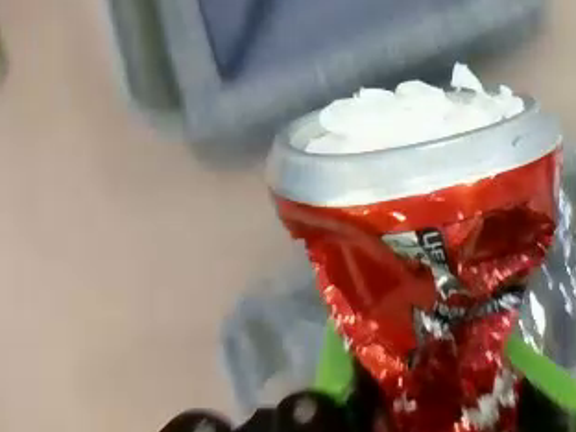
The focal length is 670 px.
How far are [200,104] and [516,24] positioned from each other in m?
0.185

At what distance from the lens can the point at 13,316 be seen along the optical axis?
0.438 meters

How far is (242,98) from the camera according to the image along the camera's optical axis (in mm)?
309

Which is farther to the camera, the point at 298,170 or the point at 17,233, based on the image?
the point at 17,233

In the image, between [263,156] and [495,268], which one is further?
[263,156]

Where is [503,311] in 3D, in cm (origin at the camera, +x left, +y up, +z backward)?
(-3.7, -1.7, -11.2)

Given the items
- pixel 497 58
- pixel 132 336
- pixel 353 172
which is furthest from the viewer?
pixel 132 336

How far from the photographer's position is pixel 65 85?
1.415ft

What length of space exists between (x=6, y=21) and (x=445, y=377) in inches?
17.27

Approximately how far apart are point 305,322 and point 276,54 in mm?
155

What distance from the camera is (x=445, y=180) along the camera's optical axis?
96mm

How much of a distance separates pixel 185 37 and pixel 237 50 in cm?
3.4

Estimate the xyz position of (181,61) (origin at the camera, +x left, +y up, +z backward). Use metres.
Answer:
(0.065, 0.091, -0.392)

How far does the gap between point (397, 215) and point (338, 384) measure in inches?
1.60

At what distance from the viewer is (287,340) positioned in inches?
14.39

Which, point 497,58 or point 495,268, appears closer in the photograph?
point 495,268

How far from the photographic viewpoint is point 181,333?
40.6 cm

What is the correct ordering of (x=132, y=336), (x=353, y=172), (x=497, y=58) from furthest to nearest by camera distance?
1. (x=132, y=336)
2. (x=497, y=58)
3. (x=353, y=172)

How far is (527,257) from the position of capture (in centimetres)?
10.8

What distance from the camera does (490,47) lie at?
0.337m

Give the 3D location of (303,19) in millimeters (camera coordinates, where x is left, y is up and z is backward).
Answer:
(-8, 115, -383)

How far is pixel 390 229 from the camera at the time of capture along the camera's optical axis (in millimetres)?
100

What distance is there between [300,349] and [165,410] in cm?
10.6
